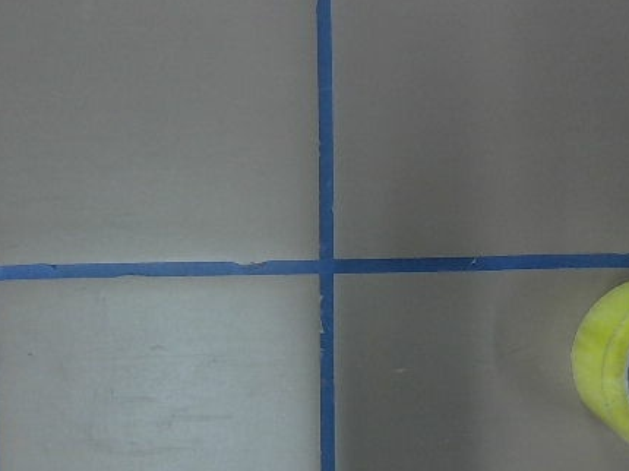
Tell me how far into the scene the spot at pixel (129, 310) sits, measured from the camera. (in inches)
The spot at pixel (129, 310) sits about 18in away.
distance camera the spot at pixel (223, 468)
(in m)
Around 0.46m.
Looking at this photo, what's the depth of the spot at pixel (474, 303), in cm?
The depth is 46cm.
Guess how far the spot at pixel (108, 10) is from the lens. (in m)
Its depth is about 0.45m.
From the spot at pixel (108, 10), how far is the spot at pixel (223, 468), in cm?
It comes to 32cm.
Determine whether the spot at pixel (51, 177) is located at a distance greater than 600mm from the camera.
No.
